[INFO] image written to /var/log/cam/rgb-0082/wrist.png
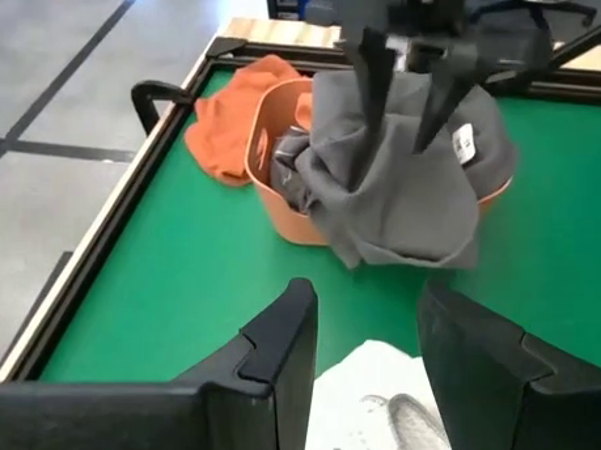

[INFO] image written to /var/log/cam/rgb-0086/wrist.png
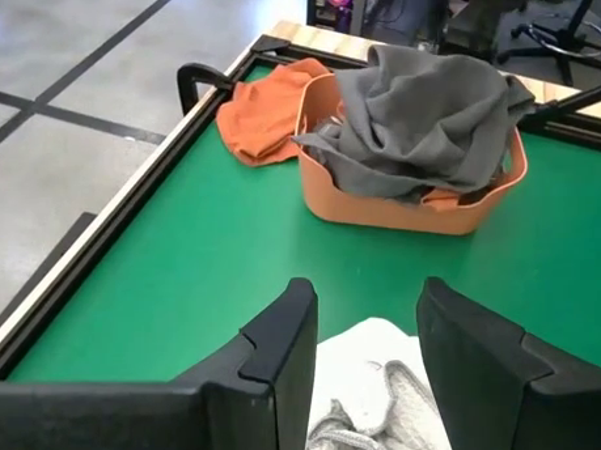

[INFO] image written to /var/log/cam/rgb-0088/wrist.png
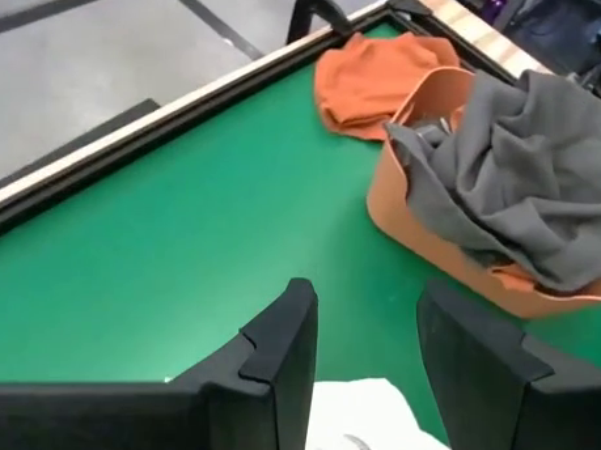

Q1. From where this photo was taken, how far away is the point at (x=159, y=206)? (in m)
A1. 0.451

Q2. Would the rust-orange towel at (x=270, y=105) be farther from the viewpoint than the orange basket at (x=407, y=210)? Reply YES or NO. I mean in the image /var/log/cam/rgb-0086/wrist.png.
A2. YES

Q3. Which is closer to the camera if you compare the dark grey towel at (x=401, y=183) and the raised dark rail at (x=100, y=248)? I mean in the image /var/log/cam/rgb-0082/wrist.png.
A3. dark grey towel

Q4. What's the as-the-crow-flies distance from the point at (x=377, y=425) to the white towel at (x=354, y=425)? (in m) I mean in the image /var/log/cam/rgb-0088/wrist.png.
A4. 0.015

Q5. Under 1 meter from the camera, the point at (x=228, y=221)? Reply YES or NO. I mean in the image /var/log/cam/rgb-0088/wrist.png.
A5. YES

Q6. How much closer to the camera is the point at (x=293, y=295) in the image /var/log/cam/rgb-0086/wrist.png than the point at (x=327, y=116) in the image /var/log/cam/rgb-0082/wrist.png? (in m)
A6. 0.343

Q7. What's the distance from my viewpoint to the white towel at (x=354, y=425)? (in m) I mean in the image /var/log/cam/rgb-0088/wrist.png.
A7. 0.275

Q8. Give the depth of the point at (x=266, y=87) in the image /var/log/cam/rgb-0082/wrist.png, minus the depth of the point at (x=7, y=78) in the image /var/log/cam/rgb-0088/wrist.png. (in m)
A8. -0.800

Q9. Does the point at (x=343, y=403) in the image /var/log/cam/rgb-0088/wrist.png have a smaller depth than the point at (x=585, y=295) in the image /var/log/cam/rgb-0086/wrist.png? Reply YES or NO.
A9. YES

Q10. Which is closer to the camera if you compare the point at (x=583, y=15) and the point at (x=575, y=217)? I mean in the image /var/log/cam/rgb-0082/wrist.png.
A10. point at (x=575, y=217)

